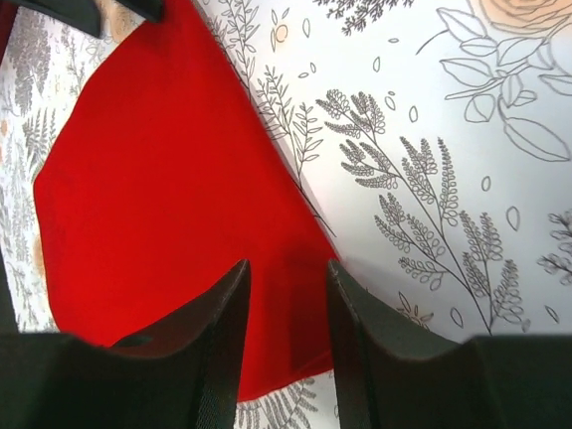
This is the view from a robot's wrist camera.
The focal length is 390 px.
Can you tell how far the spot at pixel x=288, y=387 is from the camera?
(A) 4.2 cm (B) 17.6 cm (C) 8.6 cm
B

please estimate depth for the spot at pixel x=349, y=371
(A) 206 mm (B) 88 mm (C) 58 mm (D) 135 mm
B

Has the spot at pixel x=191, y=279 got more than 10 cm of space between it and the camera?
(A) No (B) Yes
B

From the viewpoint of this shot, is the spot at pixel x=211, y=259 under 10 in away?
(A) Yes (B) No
A

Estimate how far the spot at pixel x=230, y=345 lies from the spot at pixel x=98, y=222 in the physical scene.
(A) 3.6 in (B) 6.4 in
B

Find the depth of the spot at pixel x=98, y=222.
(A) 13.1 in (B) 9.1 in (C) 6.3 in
B

